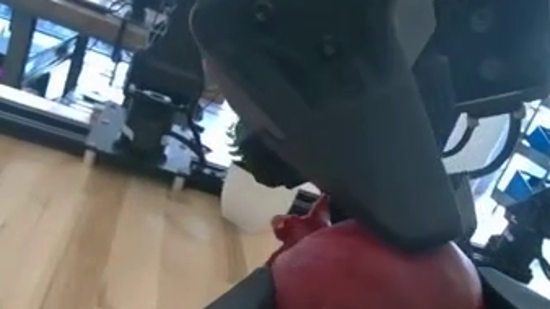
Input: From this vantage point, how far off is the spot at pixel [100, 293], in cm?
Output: Roughly 41.4 cm.
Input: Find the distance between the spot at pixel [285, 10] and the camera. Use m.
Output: Looks like 0.129 m.
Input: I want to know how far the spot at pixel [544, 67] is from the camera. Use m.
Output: Maybe 0.180 m.
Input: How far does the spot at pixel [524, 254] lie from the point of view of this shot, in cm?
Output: The spot at pixel [524, 254] sits about 80.3 cm away.
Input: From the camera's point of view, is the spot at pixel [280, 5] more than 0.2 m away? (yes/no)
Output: No.
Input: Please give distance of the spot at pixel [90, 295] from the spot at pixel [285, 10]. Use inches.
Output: Just about 13.5 in.
